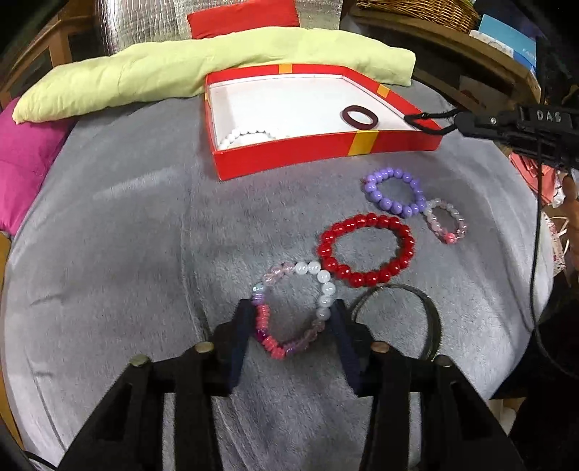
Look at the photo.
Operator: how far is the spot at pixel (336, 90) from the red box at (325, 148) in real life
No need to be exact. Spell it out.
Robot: Two hundred four millimetres
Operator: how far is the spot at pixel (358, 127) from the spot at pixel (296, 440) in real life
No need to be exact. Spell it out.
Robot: Two hundred eighty-five millimetres
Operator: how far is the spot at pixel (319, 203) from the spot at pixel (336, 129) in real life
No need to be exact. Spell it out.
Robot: One hundred thirteen millimetres
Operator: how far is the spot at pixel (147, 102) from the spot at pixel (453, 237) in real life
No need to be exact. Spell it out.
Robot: Four hundred eighty-nine millimetres
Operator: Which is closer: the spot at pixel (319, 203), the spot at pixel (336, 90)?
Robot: The spot at pixel (319, 203)
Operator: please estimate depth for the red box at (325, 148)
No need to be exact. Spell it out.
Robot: One hundred eighty-two millimetres
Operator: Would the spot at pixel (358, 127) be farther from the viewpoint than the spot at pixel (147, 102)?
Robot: No
